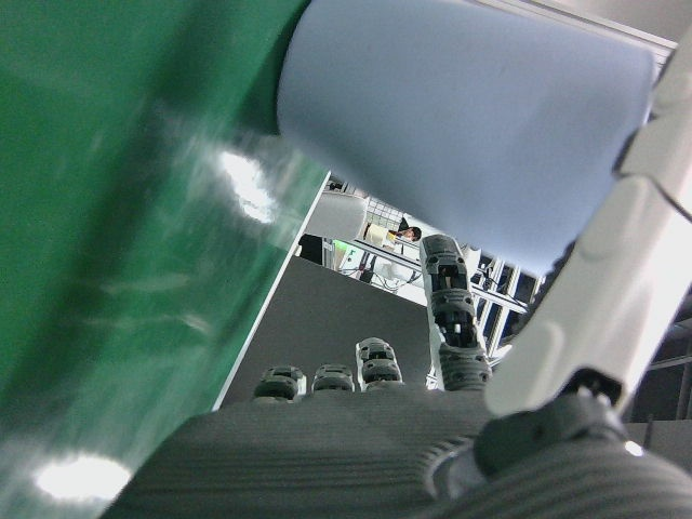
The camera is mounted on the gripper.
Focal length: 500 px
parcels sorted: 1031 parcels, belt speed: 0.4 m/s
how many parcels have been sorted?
1031 parcels
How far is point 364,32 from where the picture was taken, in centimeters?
12.2 centimetres
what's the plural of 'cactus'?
cacti or cactuses
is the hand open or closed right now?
it looks open
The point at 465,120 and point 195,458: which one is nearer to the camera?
Point 195,458
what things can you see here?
a robot hand with jointed fingers, a pale smooth rounded object, a shiny green surface, and a person and some racks in the background.
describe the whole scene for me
a grey and white robot hand reaches in from the bottom and right, close to a big pale object with rounded sides. a glossy green surface with bright reflections fills the left side. behind it there's a cluttered indoor space with metal frames, cables and someone in the distance.
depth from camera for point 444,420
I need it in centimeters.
8.7 centimetres
